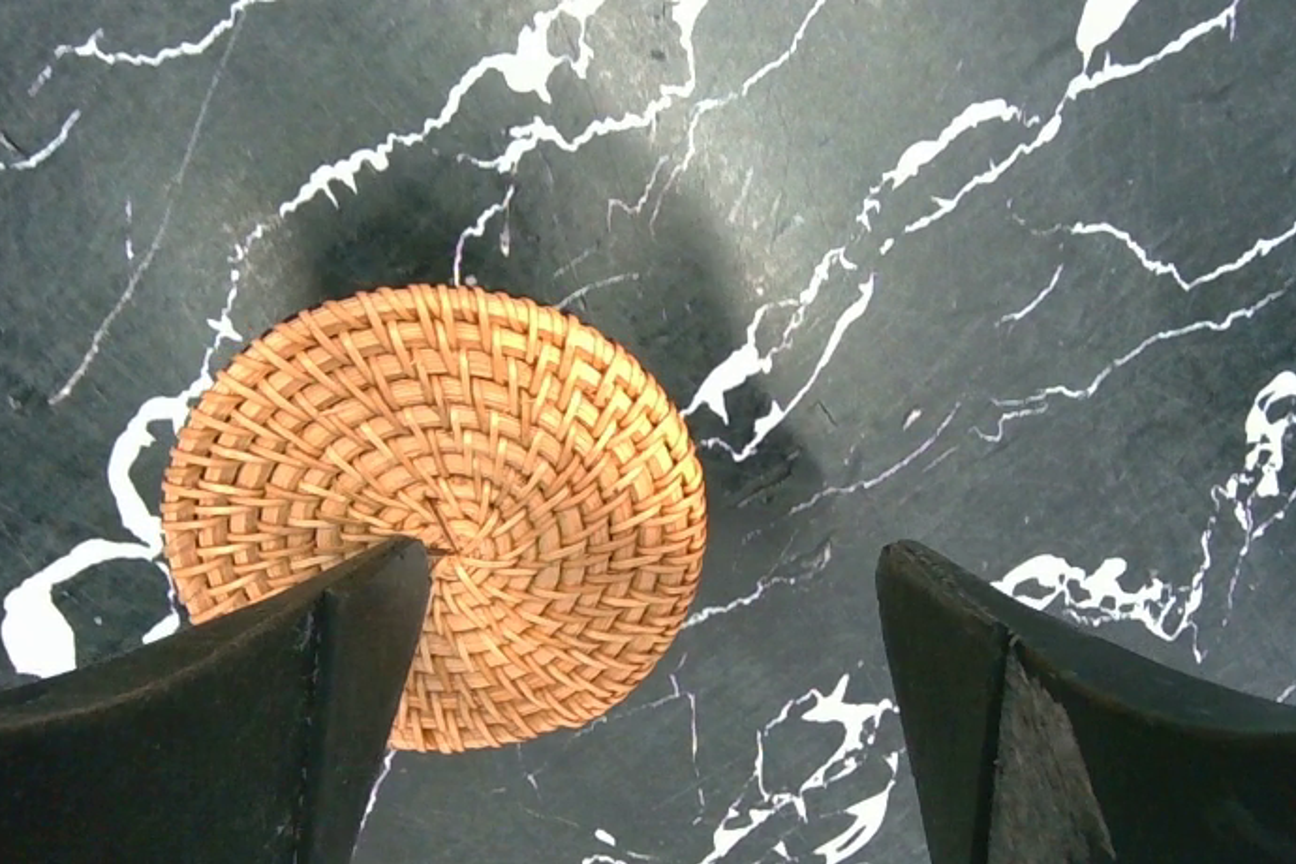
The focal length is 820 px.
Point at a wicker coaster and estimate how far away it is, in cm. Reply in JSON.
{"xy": [431, 414], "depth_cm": 14.8}
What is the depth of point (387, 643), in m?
0.131
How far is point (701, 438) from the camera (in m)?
0.163
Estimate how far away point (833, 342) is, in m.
0.161
